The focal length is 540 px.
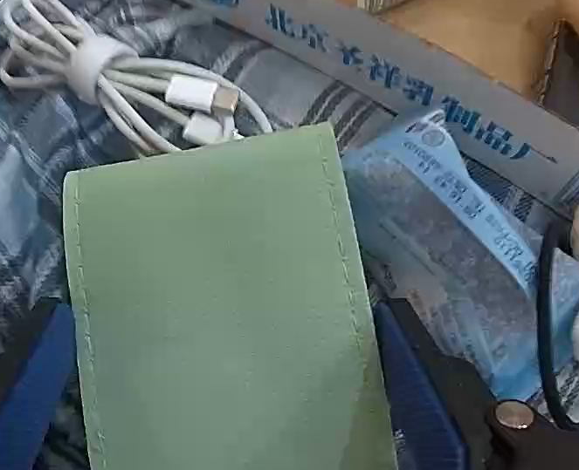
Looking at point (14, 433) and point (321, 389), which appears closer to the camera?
point (14, 433)

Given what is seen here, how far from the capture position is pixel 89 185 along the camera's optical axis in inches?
4.92

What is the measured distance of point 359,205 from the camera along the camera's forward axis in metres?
0.13

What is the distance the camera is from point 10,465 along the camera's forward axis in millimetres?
74

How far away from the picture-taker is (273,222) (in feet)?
0.40

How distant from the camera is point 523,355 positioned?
0.368ft

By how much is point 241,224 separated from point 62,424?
2.58 inches

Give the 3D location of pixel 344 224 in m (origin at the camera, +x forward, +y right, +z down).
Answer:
(0.121, 0.012, -0.002)

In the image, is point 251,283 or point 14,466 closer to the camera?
point 14,466

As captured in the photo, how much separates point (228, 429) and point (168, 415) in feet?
0.04

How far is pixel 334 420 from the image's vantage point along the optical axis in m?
0.11

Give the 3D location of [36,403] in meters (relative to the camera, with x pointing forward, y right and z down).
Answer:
(0.088, -0.045, 0.033)

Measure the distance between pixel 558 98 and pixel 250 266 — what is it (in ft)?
0.36

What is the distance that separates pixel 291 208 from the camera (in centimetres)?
12.2

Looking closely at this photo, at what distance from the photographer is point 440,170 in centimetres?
12.3

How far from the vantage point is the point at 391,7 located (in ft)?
0.60

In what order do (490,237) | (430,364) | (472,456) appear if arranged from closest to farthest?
(472,456)
(430,364)
(490,237)

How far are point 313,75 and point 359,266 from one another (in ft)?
0.26

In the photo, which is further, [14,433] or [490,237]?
[490,237]

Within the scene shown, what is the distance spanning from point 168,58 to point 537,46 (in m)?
0.14

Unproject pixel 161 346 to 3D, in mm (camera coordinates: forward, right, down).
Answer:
(114, -28, 25)

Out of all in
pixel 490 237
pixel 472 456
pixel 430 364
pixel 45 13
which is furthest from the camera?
pixel 45 13
